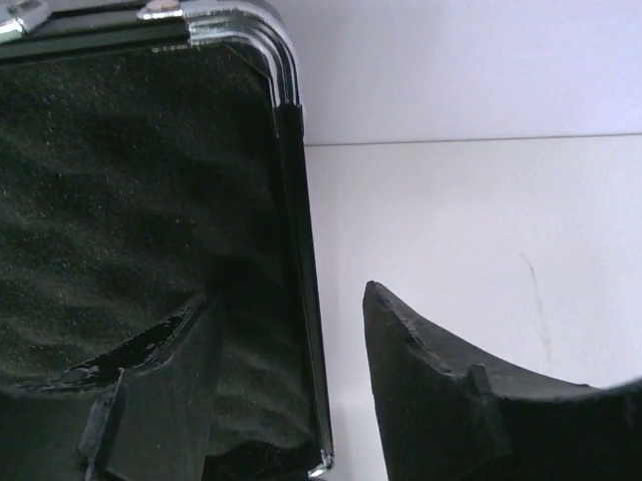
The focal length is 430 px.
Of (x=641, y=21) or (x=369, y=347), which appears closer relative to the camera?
(x=369, y=347)

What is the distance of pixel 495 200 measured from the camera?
0.292 metres

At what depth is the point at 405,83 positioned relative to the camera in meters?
0.239

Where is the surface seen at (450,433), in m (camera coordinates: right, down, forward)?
(0.019, 0.029, 0.065)

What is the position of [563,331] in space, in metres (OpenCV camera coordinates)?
(0.146, 0.055, 0.268)

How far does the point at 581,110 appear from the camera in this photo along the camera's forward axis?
272mm

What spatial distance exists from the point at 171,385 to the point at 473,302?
228 millimetres

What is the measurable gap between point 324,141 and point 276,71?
20.6cm

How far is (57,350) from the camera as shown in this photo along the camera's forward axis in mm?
158

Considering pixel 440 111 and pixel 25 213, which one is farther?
pixel 440 111

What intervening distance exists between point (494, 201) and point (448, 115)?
6.6 cm

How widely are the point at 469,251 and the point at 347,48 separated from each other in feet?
0.482

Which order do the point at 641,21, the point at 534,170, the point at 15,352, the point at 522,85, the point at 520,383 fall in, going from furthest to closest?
1. the point at 534,170
2. the point at 522,85
3. the point at 641,21
4. the point at 15,352
5. the point at 520,383

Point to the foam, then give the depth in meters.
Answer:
(51, 180), 0.115 meters

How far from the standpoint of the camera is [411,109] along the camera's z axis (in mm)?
264

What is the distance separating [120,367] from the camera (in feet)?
0.245

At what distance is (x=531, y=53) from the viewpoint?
22.3 cm

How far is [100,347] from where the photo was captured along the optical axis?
0.516 feet
